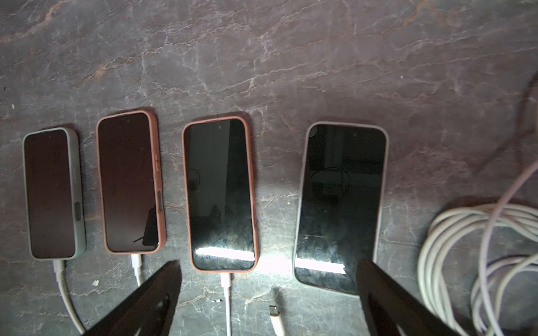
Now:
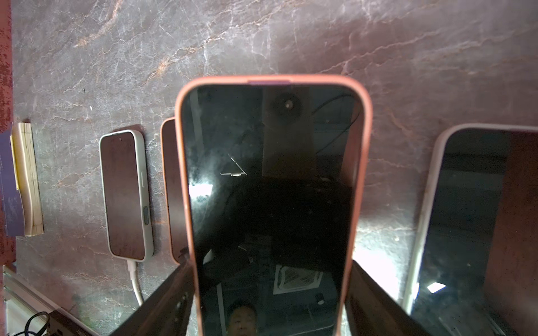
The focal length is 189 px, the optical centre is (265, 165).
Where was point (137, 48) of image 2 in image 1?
[73, 52]
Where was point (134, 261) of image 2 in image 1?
[61, 261]
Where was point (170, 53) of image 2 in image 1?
[109, 60]
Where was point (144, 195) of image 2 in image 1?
[77, 192]
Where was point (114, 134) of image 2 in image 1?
[43, 132]
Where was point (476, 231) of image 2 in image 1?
[329, 190]
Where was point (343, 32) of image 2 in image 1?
[249, 58]
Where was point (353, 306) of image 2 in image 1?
on the gripper
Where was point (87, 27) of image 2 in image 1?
[12, 25]
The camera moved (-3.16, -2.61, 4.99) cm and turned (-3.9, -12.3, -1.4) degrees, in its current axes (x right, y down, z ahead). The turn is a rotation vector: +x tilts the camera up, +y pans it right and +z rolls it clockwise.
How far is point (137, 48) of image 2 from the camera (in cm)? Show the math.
Same point in image 1: (73, 52)
Lens distortion: small, but non-square pixels can throw off triangulation
Estimated depth ≈ 23.5 cm
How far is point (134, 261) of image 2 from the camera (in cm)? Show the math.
Same point in image 1: (61, 261)
Lens distortion: small, but non-square pixels can throw off triangulation
Estimated depth ≈ 24.3 cm
